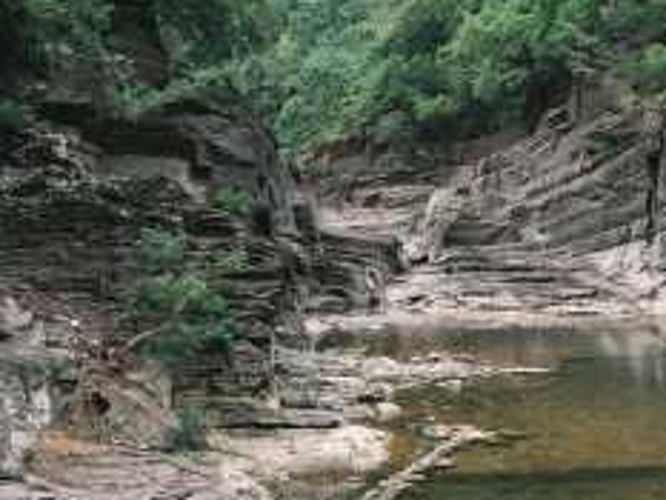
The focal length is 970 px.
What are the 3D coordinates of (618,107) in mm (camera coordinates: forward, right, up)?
(30342, 9278, 4627)

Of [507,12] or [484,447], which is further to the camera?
[507,12]

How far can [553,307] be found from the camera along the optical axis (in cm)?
2603

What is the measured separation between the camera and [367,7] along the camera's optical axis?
61.0 meters

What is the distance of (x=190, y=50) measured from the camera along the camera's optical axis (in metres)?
19.0

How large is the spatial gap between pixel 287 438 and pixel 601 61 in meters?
24.0

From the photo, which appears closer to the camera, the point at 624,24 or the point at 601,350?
the point at 601,350

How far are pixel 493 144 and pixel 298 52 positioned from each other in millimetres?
23474

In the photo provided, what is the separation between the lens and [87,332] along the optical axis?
34.8 ft

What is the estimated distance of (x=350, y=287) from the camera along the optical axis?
87.1ft

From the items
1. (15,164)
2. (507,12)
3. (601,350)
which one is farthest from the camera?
(507,12)

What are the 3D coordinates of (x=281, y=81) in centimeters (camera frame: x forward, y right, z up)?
(5468, -272, 942)

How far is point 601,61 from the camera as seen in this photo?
1237 inches

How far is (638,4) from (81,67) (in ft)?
72.0

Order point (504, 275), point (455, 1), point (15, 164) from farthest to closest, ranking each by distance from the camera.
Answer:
point (455, 1) > point (504, 275) > point (15, 164)

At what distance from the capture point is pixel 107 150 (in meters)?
13.9

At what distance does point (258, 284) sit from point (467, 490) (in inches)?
177

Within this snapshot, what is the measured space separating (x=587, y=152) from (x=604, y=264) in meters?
4.41

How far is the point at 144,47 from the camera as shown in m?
16.5

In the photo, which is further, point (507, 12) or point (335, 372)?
point (507, 12)

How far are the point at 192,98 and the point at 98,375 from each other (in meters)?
6.53

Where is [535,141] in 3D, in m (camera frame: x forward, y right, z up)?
(34.76, 7.43, 3.96)

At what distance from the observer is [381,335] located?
22.4 m
